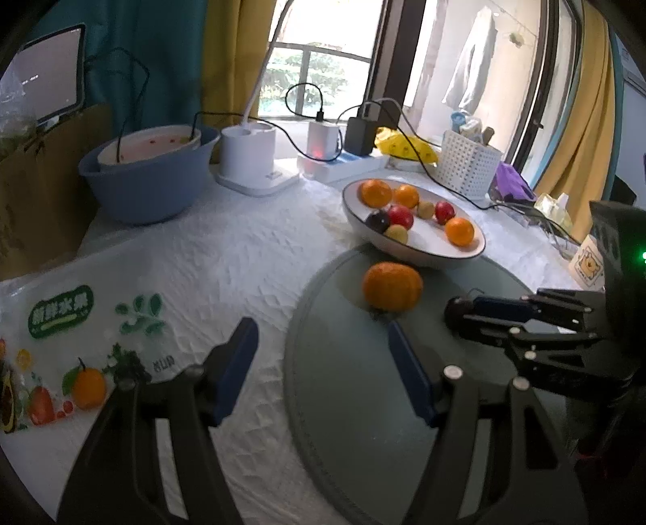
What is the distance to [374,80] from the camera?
1.395 feet

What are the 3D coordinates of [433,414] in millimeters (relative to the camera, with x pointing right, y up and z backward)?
(35, -48, -61)

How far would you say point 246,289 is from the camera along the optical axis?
18.4 cm

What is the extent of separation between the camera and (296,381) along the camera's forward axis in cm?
13.6

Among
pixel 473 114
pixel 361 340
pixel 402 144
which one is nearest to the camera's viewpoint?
pixel 361 340

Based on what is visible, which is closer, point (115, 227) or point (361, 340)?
point (361, 340)

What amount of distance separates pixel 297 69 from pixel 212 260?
193.2cm

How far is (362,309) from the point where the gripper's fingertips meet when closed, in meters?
0.064

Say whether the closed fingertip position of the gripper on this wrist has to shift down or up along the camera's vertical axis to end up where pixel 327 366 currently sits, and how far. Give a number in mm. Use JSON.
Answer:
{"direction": "down", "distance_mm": 31}

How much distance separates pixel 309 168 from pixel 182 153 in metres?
0.212

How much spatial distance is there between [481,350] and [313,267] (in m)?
0.164

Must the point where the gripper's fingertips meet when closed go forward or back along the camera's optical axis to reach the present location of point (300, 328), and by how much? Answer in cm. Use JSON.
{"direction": "forward", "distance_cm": 3.5}

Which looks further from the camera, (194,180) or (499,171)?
(499,171)

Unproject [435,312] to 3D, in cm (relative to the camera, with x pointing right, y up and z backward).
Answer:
(9.7, -4.4, -19.2)

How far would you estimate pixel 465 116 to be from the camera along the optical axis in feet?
1.183

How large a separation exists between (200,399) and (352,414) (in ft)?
0.311

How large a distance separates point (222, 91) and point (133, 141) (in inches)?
5.42

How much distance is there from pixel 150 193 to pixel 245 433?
20.4 cm

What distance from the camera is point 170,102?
0.812ft

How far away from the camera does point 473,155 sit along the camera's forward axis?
34.6 centimetres

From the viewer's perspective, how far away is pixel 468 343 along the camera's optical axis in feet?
0.562

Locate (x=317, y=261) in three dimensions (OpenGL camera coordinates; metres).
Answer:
(-0.003, 0.000, -0.223)

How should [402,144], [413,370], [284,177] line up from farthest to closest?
[402,144] > [284,177] > [413,370]

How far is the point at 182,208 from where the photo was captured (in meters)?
0.232

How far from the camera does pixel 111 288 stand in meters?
0.151

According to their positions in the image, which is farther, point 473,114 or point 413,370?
point 473,114

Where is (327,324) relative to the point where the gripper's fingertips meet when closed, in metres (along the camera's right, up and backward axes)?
(0.005, -0.010, -0.040)
